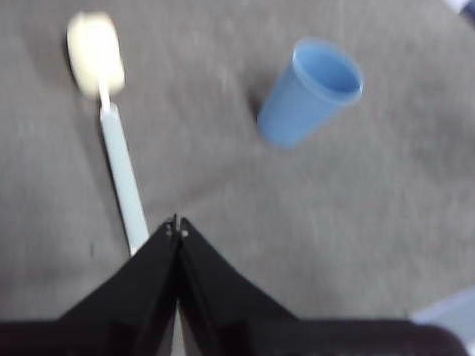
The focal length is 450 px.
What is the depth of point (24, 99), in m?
0.450
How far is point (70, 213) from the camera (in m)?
0.395
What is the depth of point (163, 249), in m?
0.109
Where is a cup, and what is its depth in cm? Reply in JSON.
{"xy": [309, 94], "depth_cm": 45.8}
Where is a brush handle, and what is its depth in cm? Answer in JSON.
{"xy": [124, 177], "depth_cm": 41.9}
